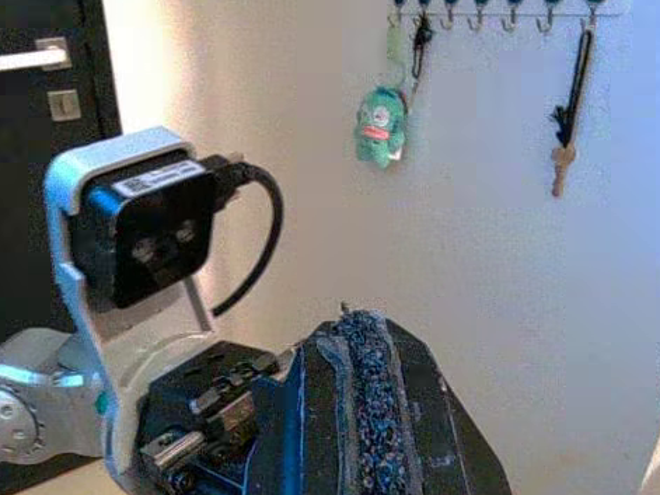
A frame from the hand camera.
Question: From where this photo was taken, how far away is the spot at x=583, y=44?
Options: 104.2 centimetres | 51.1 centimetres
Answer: 51.1 centimetres

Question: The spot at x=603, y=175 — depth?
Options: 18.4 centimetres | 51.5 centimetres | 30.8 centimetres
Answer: 51.5 centimetres

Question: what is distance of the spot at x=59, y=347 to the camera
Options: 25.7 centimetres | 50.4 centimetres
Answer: 25.7 centimetres

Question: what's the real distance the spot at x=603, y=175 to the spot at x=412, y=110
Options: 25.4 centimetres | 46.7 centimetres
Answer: 25.4 centimetres

